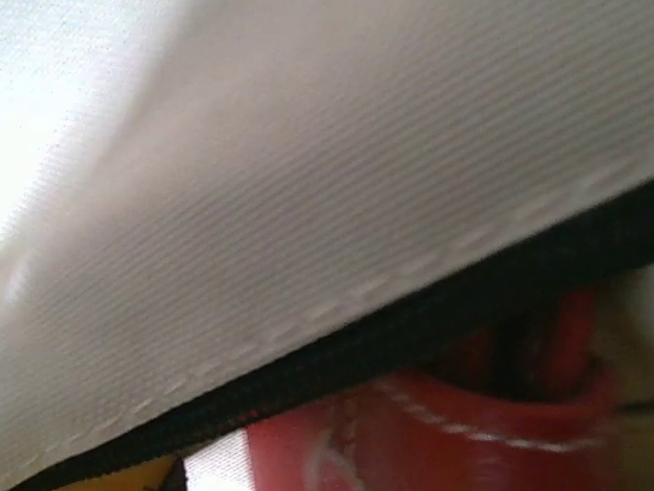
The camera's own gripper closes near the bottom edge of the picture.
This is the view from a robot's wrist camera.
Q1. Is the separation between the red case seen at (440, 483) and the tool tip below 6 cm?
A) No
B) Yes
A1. B)

